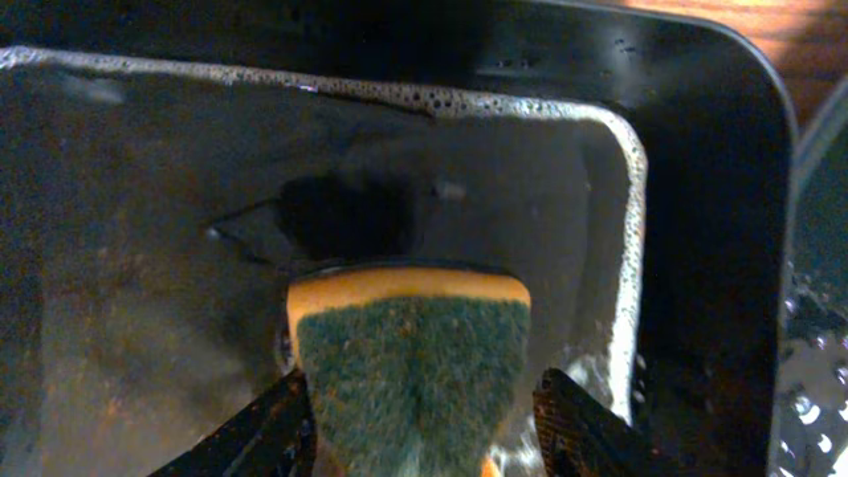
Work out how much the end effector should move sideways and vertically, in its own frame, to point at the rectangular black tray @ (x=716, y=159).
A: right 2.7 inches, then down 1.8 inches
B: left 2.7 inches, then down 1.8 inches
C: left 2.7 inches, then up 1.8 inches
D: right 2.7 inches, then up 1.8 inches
D
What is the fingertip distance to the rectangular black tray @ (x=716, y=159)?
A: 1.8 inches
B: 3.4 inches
B
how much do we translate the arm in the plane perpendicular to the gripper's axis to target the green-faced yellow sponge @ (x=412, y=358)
Left 0.1 inches, then up 0.7 inches.
